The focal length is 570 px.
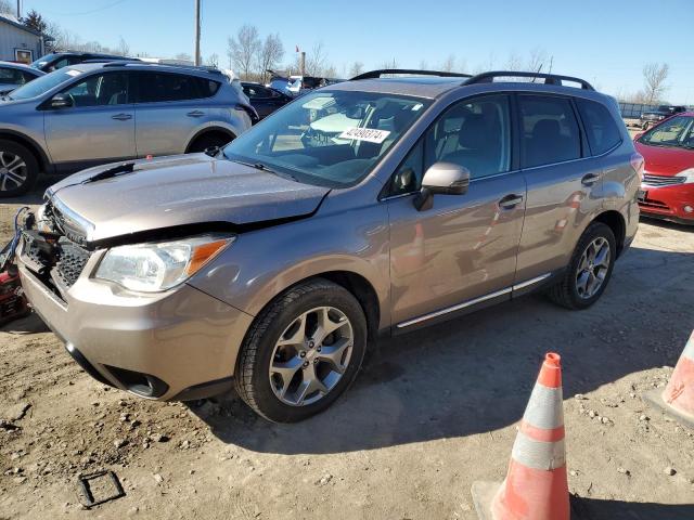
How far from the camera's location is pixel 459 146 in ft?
11.8

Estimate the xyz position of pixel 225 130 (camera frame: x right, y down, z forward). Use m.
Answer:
(-1.81, -1.92, 8.47)

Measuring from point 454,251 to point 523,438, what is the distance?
1340 mm

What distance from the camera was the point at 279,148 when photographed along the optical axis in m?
3.76

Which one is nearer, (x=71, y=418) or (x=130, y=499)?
(x=130, y=499)

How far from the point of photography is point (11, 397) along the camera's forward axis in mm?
3096

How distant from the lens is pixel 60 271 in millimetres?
2869

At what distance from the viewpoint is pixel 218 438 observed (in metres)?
2.90

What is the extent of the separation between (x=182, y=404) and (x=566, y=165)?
3.14 m

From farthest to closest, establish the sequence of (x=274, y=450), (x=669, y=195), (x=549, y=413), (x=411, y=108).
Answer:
1. (x=669, y=195)
2. (x=411, y=108)
3. (x=274, y=450)
4. (x=549, y=413)

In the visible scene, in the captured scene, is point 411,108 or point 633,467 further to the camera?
point 411,108

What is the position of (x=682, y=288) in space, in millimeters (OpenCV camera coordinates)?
(3317, 284, 5637)

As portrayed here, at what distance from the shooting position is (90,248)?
2648 mm

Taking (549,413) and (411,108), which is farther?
(411,108)

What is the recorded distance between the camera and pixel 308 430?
3.00 metres

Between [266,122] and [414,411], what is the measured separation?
7.58 ft

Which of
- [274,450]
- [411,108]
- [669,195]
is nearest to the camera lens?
[274,450]

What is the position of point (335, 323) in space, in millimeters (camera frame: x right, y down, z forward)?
(-60, 335, 3014)

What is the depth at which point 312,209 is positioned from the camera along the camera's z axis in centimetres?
287

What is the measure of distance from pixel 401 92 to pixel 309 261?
150 centimetres

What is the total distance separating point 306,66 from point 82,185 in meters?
57.8

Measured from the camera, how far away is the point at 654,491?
2.72 m

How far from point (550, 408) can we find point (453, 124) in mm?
1894
